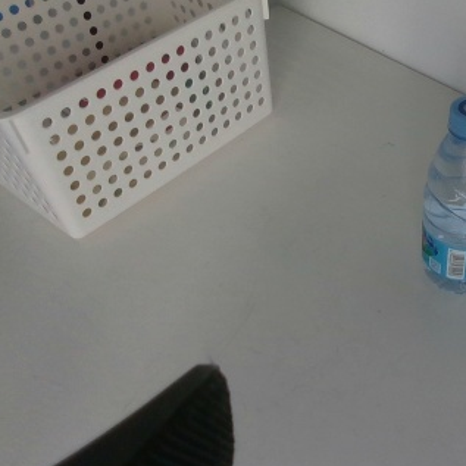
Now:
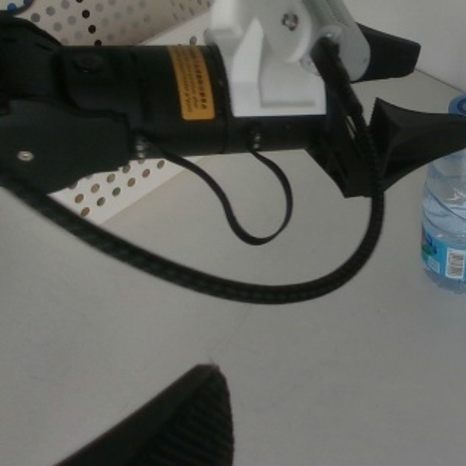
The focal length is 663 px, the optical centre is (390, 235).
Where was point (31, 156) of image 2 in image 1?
moved
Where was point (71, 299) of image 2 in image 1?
[72, 299]
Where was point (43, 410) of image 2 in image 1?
[45, 410]
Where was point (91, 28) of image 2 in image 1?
[93, 30]
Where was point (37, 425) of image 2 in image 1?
[39, 425]
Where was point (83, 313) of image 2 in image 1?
[84, 314]
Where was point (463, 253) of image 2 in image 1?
[464, 254]
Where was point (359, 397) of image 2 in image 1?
[360, 397]
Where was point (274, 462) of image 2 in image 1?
[275, 462]
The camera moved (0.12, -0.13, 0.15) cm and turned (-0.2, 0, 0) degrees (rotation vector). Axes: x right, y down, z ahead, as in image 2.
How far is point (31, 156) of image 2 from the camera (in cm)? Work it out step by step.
Same point in image 1: it moved, so can't triangulate
Depth: about 28.7 cm
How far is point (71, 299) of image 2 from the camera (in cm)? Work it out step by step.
Same point in image 1: (72, 299)
Lens distortion: small
With the camera's turn undone = (72, 299) rotated by (0.2, 0, 0) degrees = (72, 297)
Disparity in y = 297 - 299 = -2 px, too small to triangulate
Depth: about 53.1 cm
